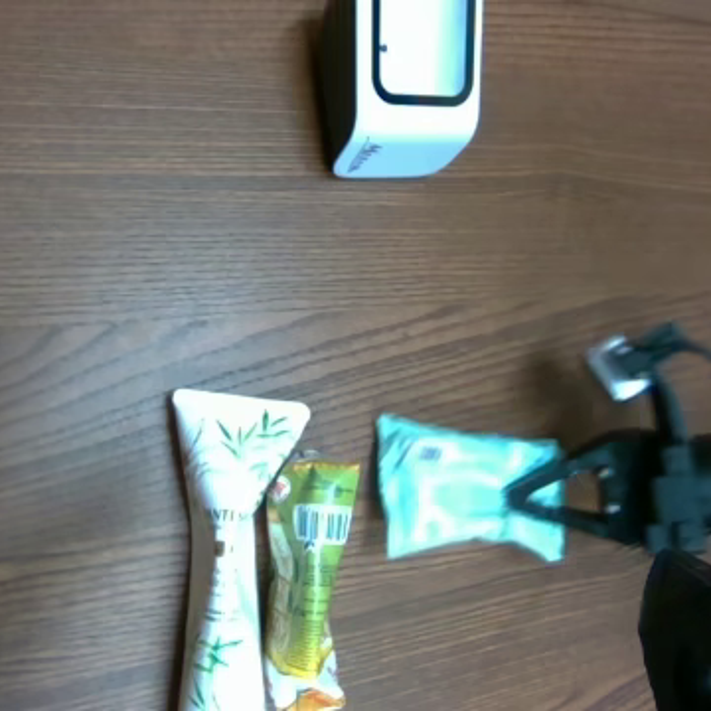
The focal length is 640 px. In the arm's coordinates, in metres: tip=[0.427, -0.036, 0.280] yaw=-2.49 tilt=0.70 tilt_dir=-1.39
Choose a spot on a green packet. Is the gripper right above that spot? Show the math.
Green packet: at (313, 492)
Going straight down, the gripper lands at: (107, 490)
Error right in the image ≈ 0.103 m
Error up in the image ≈ 0.000 m
Image right, in the arm's axes = (cos(yaw), sin(yaw)) = (cos(-2.49), sin(-2.49)) = (-0.795, -0.606)
Image up, in the arm's axes = (-sin(yaw), cos(yaw)) = (0.606, -0.795)
Move = error right · image right + error up · image up = 0.103 · (-0.795, -0.606) + 0.000 · (0.606, -0.795) = (-0.082, -0.062) m
Target = tip + move = (0.427, -0.036) + (-0.082, -0.062) = (0.345, -0.098) m
Distance to move = √((-0.082)² + (-0.062)²) = 0.103 m
Lined up (within 0.02 m)? 0.103 ≥ 0.02, so no
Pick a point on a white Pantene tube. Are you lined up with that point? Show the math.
White Pantene tube: at (237, 431)
Going straight down, the gripper lands at: (107, 490)
Error right in the image ≈ 0.068 m
Error up in the image ≈ 0.033 m
Image right, in the arm's axes = (cos(yaw), sin(yaw)) = (cos(-2.49), sin(-2.49)) = (-0.795, -0.606)
Image up, in the arm's axes = (-sin(yaw), cos(yaw)) = (0.606, -0.795)
Move = error right · image right + error up · image up = 0.068 · (-0.795, -0.606) + 0.033 · (0.606, -0.795) = (-0.034, -0.067) m
Target = tip + move = (0.427, -0.036) + (-0.034, -0.067) = (0.393, -0.103) m
Distance to move = √((-0.034)² + (-0.067)²) = 0.075 m
Lined up (within 0.02 m)? 0.075 ≥ 0.02, so no
